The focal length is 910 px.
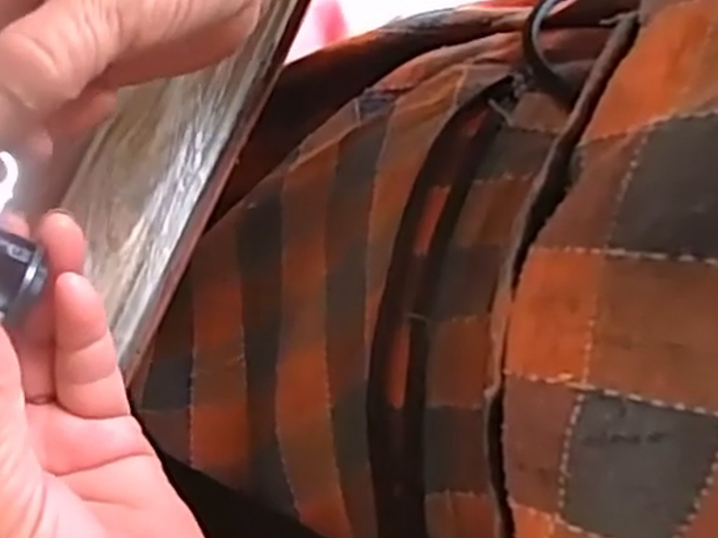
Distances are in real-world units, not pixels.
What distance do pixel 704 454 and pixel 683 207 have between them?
40 millimetres

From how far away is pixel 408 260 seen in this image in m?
0.31

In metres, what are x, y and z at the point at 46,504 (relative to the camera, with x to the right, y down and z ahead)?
(-0.066, 0.051, 0.187)

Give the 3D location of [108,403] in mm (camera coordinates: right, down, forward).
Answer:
(-65, 35, 231)

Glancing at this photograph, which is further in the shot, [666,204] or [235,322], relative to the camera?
[235,322]

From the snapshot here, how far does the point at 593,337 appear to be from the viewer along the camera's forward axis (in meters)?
0.18

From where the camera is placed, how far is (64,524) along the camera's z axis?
0.19 metres

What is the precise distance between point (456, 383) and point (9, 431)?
14.1 cm

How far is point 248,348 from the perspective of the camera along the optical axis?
36.6 cm

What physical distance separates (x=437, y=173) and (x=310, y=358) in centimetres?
7.6

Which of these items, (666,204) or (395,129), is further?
(395,129)

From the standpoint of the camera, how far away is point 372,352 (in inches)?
11.85

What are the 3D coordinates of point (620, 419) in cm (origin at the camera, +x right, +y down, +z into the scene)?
(4.2, 2.6, 17.9)

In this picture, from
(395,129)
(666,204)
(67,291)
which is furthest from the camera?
(395,129)

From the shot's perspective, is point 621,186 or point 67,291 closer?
point 621,186

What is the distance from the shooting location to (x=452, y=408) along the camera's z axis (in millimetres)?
286

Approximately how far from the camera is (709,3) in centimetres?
18.5

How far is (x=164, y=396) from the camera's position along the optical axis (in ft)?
1.23

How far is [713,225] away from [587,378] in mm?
34

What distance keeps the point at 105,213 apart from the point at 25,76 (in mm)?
116

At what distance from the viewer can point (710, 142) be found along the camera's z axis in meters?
0.17

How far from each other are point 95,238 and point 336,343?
3.51 inches

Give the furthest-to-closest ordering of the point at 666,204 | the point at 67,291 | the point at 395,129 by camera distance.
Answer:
the point at 395,129, the point at 67,291, the point at 666,204
